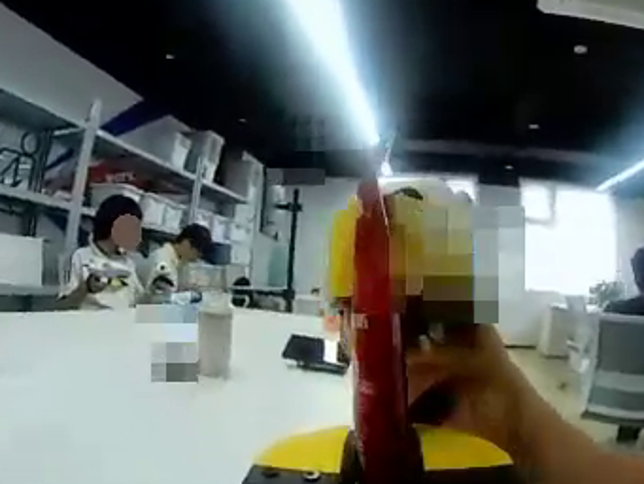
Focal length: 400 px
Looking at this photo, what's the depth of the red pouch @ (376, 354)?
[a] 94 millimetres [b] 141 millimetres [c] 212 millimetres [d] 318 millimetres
[a]
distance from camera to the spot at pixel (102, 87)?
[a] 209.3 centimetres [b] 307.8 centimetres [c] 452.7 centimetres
[b]
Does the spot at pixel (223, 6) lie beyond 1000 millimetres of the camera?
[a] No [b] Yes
[b]
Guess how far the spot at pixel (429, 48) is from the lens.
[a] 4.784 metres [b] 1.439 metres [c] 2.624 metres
[c]
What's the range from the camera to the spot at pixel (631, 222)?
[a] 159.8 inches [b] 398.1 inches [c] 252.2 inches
[a]
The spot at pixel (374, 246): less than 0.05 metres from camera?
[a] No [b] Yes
[a]
